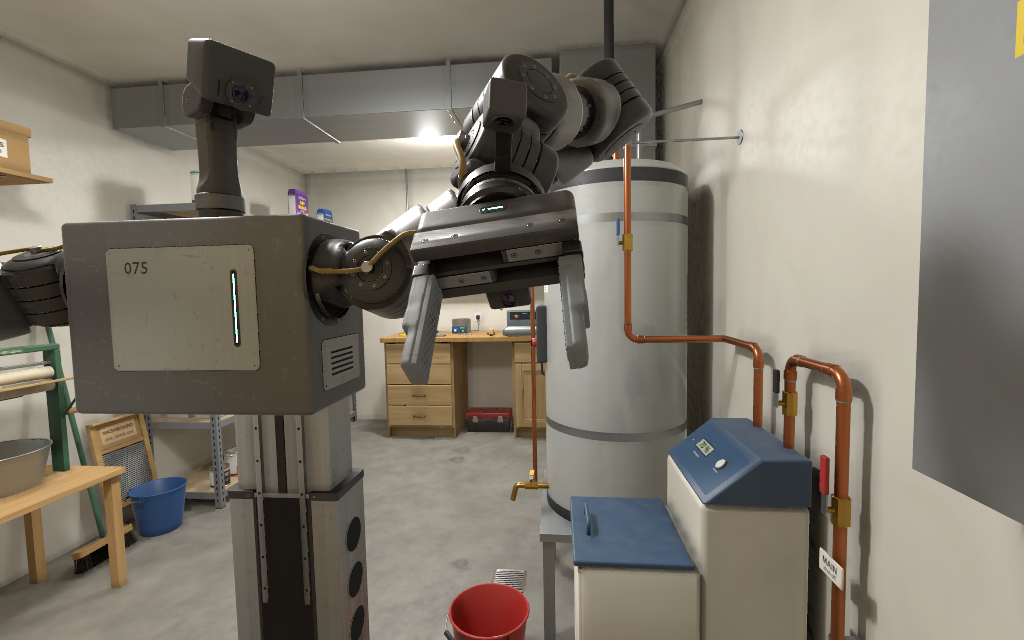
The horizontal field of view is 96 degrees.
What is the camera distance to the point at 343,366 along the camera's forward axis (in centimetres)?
69.6

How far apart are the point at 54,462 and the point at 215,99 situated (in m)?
2.252

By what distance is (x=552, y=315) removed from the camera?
66.52 inches

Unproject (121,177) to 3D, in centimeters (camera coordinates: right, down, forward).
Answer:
(-221.6, -80.9, 260.0)

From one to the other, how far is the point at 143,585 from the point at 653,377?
2355 mm

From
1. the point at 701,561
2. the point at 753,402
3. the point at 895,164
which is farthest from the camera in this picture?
the point at 753,402

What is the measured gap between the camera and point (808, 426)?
39.78 inches

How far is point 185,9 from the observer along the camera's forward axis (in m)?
1.885

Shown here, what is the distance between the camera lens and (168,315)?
62.0cm

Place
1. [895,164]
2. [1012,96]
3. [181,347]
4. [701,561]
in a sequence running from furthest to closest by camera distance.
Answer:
[701,561] → [895,164] → [181,347] → [1012,96]

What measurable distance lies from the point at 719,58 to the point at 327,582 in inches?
72.06

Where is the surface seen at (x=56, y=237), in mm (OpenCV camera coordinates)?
(-2245, -407, 2258)

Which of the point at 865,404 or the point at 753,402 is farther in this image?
the point at 753,402

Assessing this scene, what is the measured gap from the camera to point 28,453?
5.730 feet

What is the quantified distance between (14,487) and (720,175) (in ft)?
9.230

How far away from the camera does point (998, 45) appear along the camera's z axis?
44.0 centimetres

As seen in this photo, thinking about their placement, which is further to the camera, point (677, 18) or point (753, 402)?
point (677, 18)

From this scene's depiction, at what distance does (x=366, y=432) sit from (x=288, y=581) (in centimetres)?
348.2

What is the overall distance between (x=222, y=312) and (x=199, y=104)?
0.290 m

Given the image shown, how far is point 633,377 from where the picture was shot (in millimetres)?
1538

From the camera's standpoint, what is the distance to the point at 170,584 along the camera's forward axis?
201.4 cm

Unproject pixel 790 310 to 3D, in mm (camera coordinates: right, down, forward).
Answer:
(658, -22, 1082)

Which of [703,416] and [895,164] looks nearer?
[895,164]
